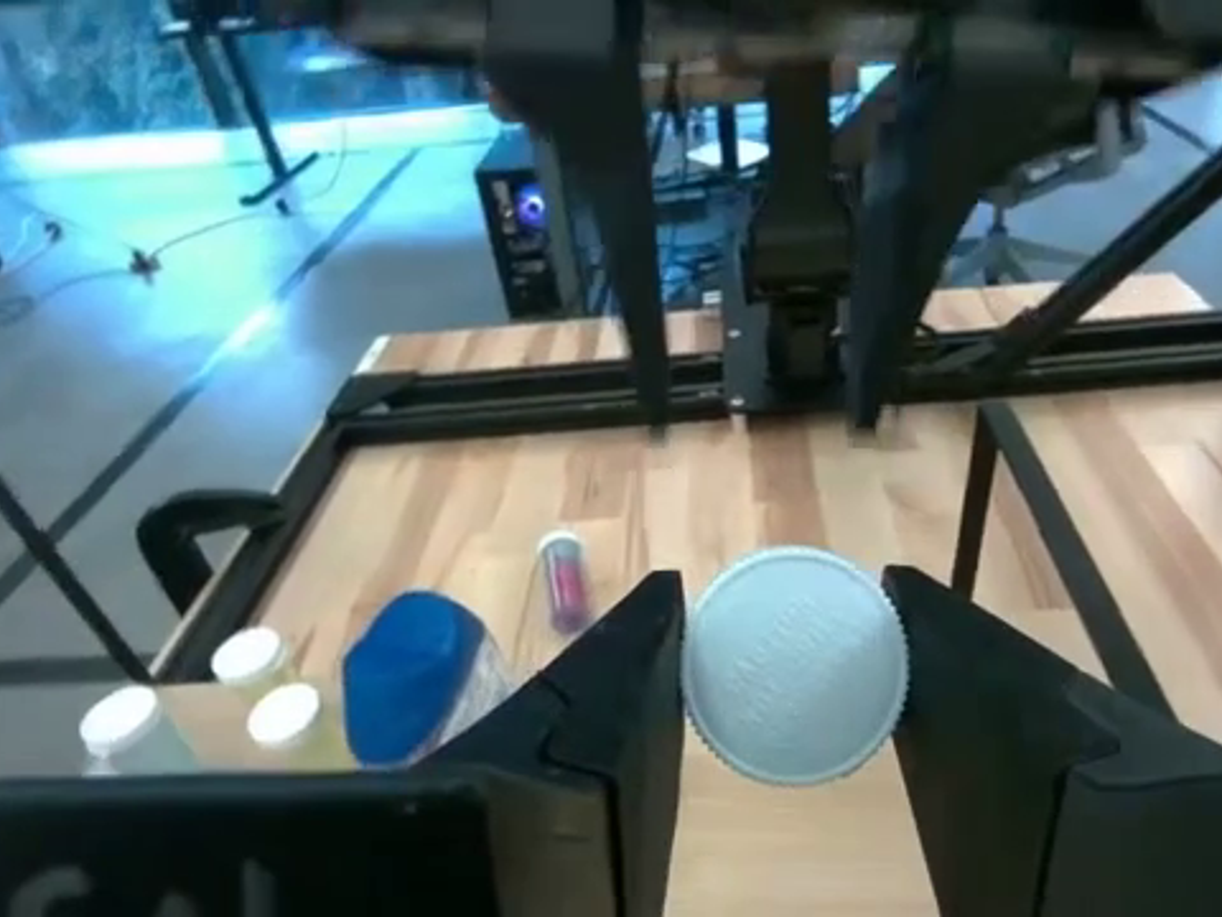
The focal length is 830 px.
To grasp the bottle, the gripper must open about 1.0 inches.
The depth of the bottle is 3.6 inches.
